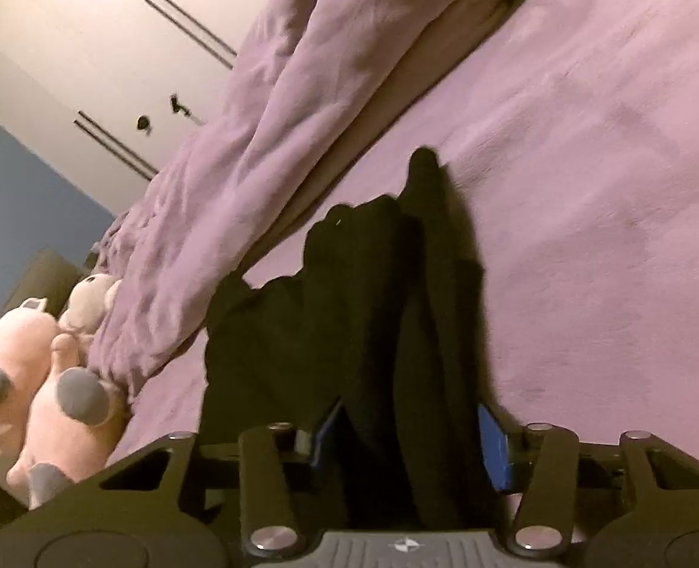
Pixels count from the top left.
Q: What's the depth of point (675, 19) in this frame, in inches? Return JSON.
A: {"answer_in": 6.5}
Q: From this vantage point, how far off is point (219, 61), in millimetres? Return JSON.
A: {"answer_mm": 1819}
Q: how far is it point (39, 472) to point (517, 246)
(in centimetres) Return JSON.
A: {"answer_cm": 84.2}
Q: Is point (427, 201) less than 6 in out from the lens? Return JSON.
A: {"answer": false}
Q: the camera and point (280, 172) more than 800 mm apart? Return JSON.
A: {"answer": false}
